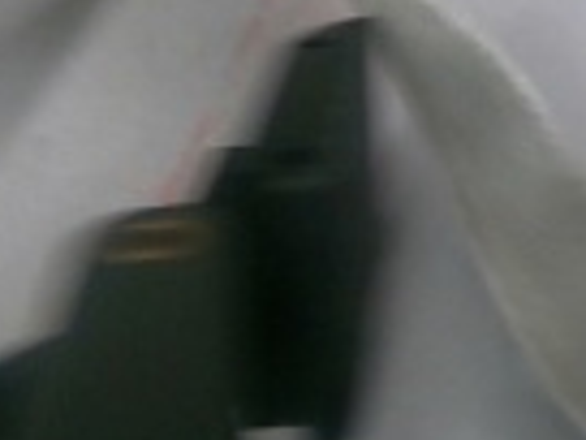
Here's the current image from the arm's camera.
Prompt: Work out how far the spot at pixel x=101, y=204 is from the camera's viewpoint.
(A) 12 cm
(B) 18 cm
Response: A

Prompt: Work out how far the spot at pixel x=437, y=66 is from the camera's viewpoint.
(A) 8 cm
(B) 11 cm
Response: B

Prompt: Work out how far the spot at pixel x=411, y=144 is from the camera's viewpoint.
(A) 17 cm
(B) 12 cm
(C) 8 cm
Response: B

Prompt: Work out how far the spot at pixel x=277, y=118 is from the camera's viewpoint.
(A) 4 cm
(B) 19 cm
(C) 9 cm
Response: C

Prompt: Work out how far the spot at pixel x=264, y=239 is from the camera's viewpoint.
(A) 6 cm
(B) 8 cm
Response: B

